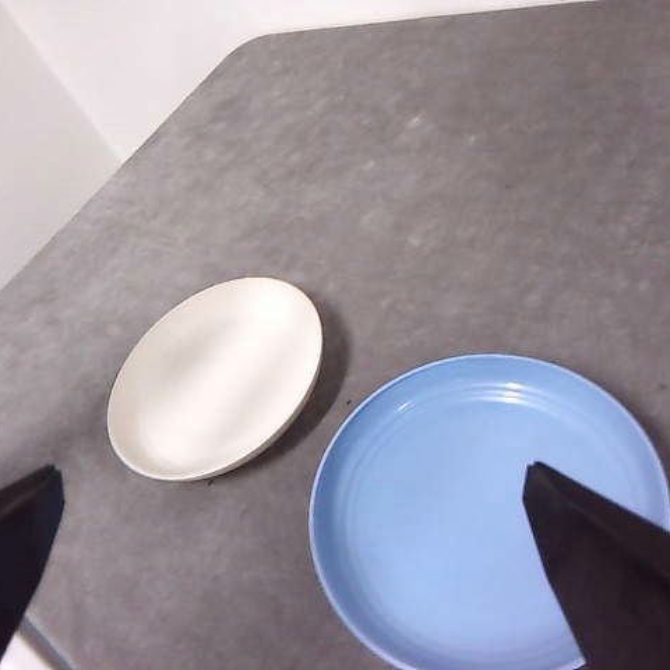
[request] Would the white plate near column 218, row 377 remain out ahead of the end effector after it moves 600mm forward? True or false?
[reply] False.
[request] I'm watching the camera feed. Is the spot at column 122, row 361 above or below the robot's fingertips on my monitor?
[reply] Above.
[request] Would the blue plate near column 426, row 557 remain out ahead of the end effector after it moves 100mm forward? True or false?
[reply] True.
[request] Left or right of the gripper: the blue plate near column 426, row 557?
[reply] Right.
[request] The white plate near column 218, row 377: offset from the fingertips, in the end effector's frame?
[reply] Left: 2.5in; down: 6.3in; forward: 15.2in.
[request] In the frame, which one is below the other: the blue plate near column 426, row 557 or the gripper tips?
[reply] The blue plate near column 426, row 557.
